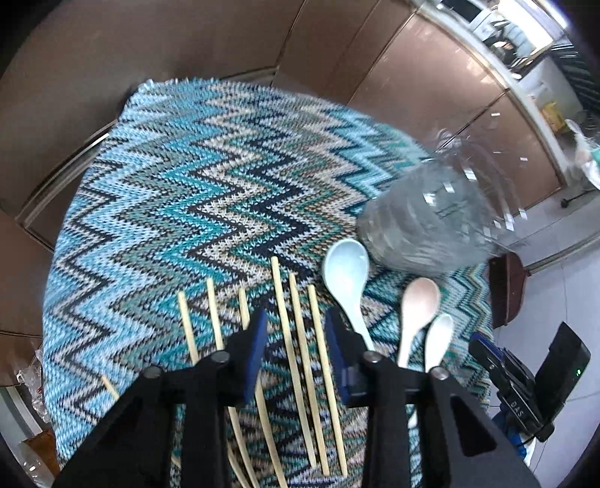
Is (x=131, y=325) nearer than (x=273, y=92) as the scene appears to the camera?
Yes

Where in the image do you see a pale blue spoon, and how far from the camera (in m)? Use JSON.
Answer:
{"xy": [345, 267], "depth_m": 0.193}

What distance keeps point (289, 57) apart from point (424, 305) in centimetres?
54.7

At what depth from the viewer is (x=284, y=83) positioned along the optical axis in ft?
1.542

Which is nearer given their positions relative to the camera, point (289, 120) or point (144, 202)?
point (144, 202)

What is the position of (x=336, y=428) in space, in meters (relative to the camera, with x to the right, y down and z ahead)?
(0.034, 0.152, 0.156)

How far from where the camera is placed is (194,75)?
26.5 centimetres

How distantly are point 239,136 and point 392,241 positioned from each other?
0.189 metres

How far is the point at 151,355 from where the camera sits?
135 millimetres

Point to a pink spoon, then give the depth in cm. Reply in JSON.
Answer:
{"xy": [420, 300], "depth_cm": 21.0}

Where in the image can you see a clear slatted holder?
[431,225]

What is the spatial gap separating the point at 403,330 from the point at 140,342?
23.5 cm

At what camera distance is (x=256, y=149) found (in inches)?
8.76

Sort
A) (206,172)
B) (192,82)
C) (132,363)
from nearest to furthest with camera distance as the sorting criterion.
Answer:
(132,363)
(206,172)
(192,82)

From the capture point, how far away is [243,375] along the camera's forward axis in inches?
2.85

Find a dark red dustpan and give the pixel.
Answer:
[506,289]

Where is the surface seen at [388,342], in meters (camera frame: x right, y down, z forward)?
(0.090, 0.088, 0.202)

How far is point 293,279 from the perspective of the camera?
18.9 cm

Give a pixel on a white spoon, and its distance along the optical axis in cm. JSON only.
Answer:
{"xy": [441, 330], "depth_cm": 21.2}

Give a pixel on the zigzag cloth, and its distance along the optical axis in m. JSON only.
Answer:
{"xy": [188, 180], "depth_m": 0.188}

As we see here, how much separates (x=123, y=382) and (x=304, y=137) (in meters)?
0.304

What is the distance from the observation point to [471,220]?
0.137 m

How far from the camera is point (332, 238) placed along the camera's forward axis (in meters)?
0.218
